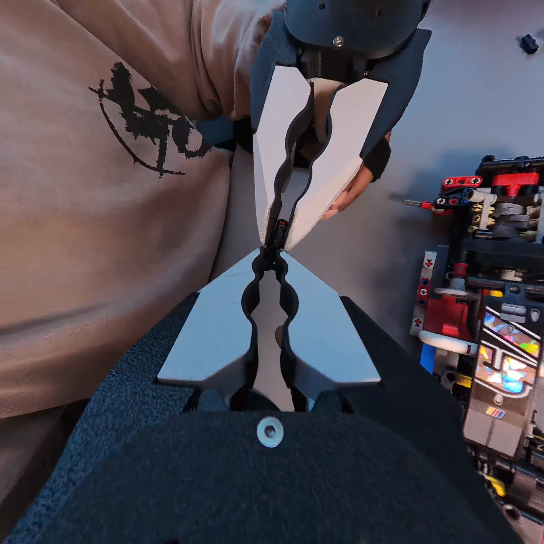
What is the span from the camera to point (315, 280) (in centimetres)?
10.4

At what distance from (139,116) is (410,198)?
0.294 m

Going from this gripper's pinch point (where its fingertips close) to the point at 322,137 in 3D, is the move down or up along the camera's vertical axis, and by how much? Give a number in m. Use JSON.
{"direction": "up", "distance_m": 0.091}

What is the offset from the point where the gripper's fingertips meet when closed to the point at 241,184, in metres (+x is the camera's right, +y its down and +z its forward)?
(-0.043, -0.110, 0.173)

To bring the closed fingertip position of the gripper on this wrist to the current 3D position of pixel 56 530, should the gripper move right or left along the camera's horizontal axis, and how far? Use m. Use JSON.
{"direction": "left", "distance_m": 0.036}

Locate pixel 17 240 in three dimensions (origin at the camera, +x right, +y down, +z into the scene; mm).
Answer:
(-205, -25, 183)

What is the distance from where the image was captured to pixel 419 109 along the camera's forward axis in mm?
224

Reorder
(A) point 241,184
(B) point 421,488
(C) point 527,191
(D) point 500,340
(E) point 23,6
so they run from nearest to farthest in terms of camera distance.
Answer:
(B) point 421,488 → (D) point 500,340 → (C) point 527,191 → (E) point 23,6 → (A) point 241,184

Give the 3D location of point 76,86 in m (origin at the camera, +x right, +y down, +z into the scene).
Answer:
(-0.180, -0.171, 0.211)

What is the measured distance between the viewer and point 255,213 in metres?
0.306

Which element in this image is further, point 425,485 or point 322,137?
point 322,137

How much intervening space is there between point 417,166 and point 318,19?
5.90 inches

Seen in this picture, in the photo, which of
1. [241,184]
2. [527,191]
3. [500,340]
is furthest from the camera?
[241,184]

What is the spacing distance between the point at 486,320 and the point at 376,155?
11.9 cm

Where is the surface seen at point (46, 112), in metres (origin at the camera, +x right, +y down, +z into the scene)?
(-0.191, -0.135, 0.193)

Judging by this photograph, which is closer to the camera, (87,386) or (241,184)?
(87,386)

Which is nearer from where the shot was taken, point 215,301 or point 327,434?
point 327,434

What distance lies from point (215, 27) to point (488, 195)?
1.089ft

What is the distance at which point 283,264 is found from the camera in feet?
0.387

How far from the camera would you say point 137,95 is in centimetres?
24.8

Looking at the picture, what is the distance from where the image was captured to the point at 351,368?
6.7cm

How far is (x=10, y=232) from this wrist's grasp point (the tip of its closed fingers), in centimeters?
20.9

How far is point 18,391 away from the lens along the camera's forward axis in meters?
0.191

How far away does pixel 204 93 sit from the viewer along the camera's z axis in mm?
312

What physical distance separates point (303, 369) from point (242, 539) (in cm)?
3.8

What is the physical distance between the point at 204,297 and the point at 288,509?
69mm

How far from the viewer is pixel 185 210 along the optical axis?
0.915ft
